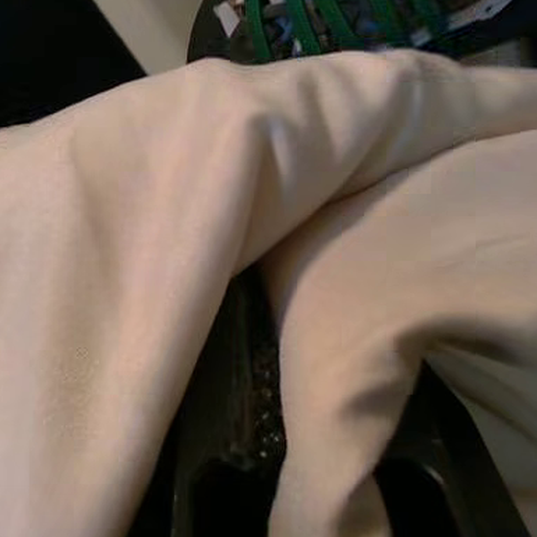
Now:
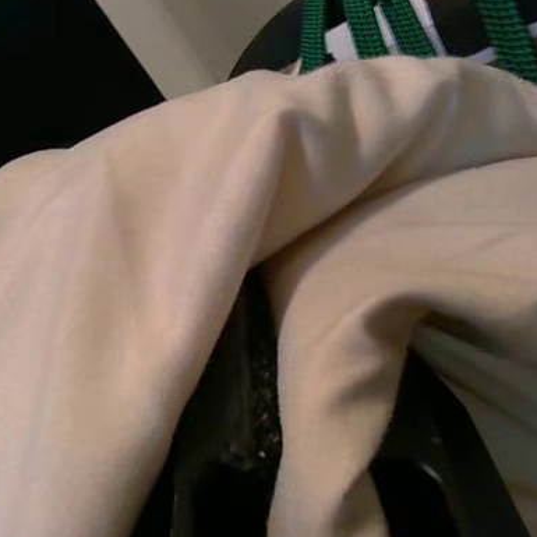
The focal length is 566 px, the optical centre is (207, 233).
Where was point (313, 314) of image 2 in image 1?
moved
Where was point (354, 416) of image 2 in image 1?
moved
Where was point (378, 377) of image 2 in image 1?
on the gripper
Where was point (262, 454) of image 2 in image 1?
on the gripper
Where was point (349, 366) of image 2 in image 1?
moved
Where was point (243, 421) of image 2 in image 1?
on the gripper
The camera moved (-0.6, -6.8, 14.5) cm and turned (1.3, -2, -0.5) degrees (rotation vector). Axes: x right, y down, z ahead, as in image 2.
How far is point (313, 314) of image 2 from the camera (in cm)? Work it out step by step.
Same point in image 1: it moved, so can't triangulate
Depth by eye ≈ 7.0 cm
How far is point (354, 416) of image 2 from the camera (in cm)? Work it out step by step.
Same point in image 1: it moved, so can't triangulate
Depth by eye ≈ 6.0 cm
